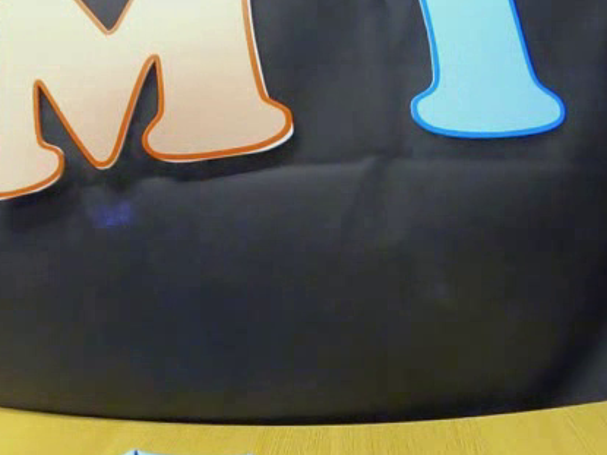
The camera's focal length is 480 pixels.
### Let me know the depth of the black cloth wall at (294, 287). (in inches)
Depth: 18.4 inches.

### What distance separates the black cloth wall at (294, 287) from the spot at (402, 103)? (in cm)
Best guess: 23.6 centimetres.

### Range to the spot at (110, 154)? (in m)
It's 0.444 metres away.

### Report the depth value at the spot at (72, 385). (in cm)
Approximately 50.1 centimetres.

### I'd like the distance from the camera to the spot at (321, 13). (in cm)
Maybe 43.7 centimetres.

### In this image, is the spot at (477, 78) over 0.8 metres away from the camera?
Nope.

